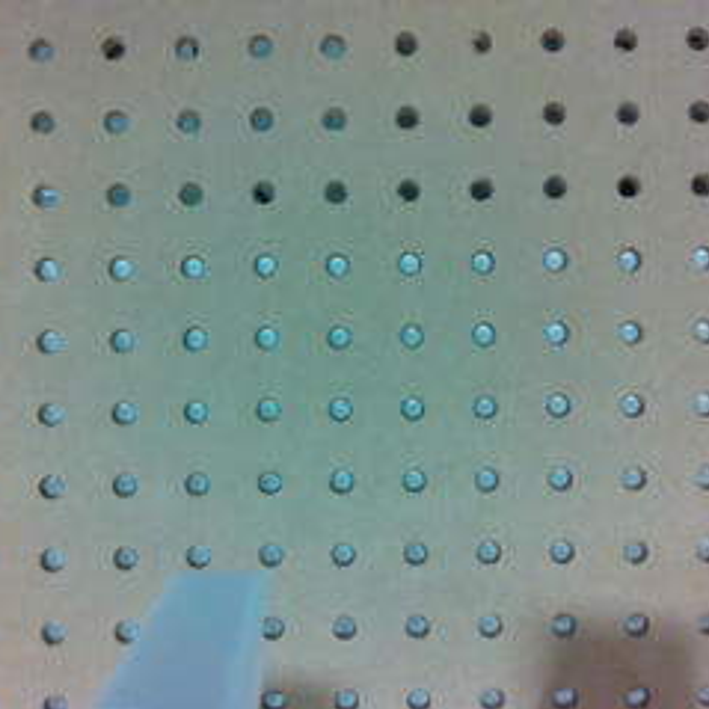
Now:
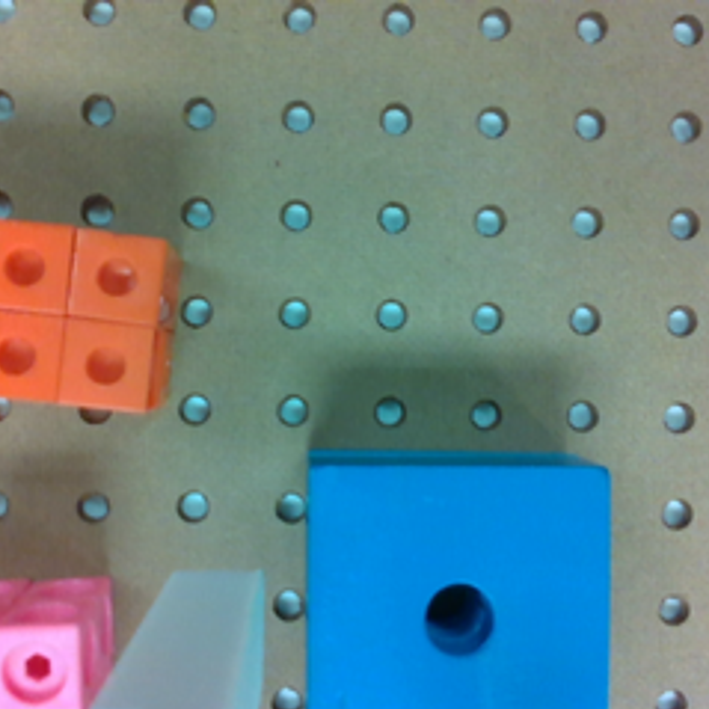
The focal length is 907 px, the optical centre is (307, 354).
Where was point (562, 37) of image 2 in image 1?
out of view
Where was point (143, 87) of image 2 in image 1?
[670, 606]
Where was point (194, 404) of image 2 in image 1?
out of view
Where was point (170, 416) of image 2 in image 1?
out of view
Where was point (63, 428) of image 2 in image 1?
out of view
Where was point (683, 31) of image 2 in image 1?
out of view
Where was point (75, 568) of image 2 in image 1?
out of view
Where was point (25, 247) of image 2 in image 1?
out of view
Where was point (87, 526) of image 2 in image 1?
out of view
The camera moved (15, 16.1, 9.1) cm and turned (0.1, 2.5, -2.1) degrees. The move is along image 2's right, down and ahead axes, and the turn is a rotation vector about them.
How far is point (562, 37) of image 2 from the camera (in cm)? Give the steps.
Match in image 1: out of view, so can't triangulate
Depth ~ 23.8 cm
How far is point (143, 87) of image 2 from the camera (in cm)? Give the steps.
Match in image 1: (670, 606)
Lens distortion: small
Without the rotation = (670, 606) rotated by (-0.1, -2.5, 2.1) degrees = (616, 616)
Disparity in y = 616 - 87 = 529 px
Pixels from centre = 616 - 354 = 262 px
Depth = (focal length * move down - pixels from centre * move ahead) / disparity = (907 * 16.1 - 262 * 9.1) / 529 = (14602.7 - 2384.2) / 529 = 12218.5 / 529 = 23.1 cm
